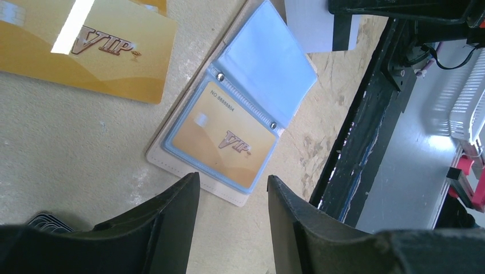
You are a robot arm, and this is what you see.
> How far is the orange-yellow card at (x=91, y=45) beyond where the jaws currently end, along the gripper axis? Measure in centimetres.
Approx. 4.4 centimetres.
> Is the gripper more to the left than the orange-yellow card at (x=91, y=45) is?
nope
